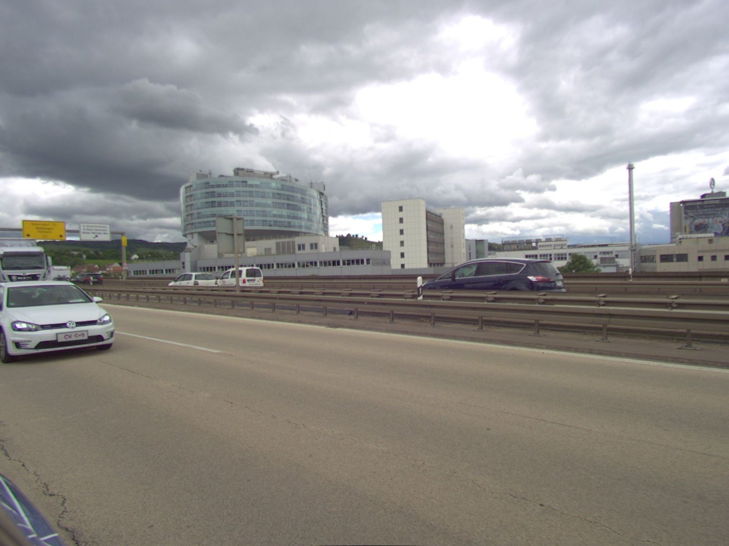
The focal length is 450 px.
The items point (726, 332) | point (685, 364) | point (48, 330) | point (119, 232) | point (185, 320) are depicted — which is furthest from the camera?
point (119, 232)

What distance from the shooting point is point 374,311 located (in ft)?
44.4

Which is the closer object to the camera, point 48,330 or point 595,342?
point 595,342

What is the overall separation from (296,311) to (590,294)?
918cm

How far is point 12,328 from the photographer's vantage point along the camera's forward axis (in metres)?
9.07

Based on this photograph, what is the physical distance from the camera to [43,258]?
30473 millimetres

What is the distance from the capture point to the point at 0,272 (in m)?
28.5

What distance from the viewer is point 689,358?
6975mm

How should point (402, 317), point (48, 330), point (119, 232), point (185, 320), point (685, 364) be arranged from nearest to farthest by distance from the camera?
point (685, 364)
point (48, 330)
point (402, 317)
point (185, 320)
point (119, 232)

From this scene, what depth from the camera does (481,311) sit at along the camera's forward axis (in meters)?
9.99

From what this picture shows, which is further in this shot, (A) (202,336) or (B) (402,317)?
(B) (402,317)

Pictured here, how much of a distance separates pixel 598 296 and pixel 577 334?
1.18 metres

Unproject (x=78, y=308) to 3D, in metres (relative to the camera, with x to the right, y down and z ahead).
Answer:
(-6.33, 0.76, 10.16)

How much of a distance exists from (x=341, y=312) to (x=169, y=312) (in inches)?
311

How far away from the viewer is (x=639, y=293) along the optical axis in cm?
955

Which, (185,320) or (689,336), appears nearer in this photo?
(689,336)

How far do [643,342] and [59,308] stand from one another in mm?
11658

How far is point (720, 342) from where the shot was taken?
783cm

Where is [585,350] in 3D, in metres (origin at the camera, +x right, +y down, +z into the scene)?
(3.90, 1.33, 7.95)

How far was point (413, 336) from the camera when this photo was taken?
33.2 feet

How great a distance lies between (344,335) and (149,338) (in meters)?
4.60

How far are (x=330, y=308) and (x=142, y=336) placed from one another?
5644 mm

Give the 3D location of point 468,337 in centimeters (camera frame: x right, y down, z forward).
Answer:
(219, 133, 956)
